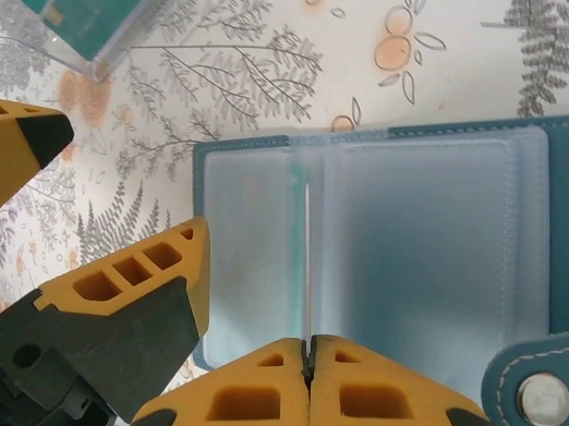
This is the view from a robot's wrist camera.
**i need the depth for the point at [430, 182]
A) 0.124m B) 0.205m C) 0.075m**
A

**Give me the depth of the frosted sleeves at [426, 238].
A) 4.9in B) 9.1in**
A

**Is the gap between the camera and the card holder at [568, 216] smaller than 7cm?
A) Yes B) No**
B

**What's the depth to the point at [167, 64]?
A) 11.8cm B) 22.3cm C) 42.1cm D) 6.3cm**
B

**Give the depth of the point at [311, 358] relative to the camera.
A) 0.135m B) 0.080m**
B

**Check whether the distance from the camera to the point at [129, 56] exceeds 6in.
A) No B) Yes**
B

